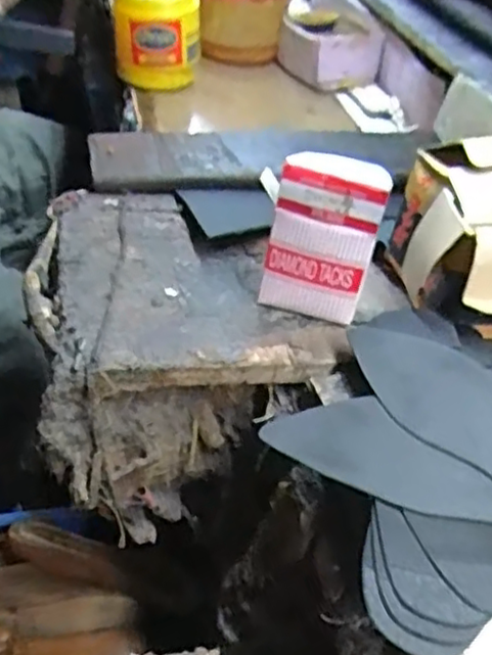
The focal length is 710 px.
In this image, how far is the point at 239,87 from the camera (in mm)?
894

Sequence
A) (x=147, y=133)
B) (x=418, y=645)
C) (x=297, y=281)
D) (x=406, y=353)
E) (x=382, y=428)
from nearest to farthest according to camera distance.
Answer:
(x=418, y=645), (x=382, y=428), (x=406, y=353), (x=297, y=281), (x=147, y=133)

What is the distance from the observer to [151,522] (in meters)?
0.593

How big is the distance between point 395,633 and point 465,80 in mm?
498

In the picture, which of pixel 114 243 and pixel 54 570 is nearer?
pixel 114 243

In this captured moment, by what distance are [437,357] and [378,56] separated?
1.706 ft

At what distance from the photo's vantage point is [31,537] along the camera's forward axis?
819 millimetres

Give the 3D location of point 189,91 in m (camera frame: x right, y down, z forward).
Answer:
(-0.066, -0.277, 0.849)

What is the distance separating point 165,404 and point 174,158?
0.875ft

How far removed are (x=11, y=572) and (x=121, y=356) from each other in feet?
1.378

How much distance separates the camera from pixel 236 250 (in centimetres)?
60.0

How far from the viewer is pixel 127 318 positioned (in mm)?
511

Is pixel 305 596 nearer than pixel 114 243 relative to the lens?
Yes

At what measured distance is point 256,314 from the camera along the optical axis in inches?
21.39

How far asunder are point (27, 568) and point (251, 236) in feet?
1.540

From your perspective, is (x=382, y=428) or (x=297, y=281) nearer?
(x=382, y=428)

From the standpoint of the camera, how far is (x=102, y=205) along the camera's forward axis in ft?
2.085

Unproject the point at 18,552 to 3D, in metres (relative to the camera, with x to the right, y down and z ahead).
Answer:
(-0.265, 0.263, 0.815)

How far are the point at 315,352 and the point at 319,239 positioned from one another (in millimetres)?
80

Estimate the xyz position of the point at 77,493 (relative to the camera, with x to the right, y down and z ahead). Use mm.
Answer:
(-114, 112, 474)

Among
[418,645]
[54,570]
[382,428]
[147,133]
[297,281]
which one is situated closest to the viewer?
[418,645]

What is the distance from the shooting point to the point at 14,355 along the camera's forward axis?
34.80 inches

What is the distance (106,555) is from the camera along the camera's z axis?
2.643 ft
